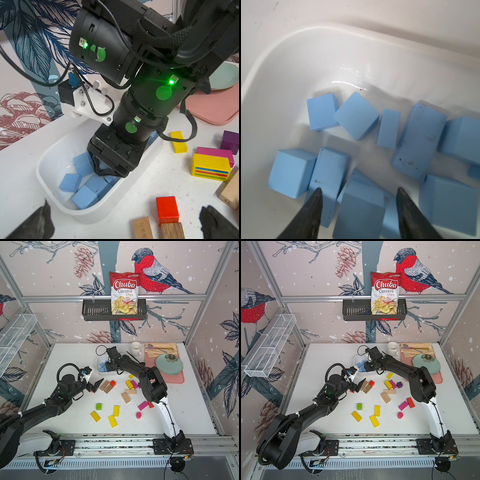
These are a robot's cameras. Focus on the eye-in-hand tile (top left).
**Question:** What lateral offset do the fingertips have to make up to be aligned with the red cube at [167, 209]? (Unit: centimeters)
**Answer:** 6.3 cm right

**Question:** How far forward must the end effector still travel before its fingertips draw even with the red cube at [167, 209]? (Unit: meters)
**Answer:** 0.092 m

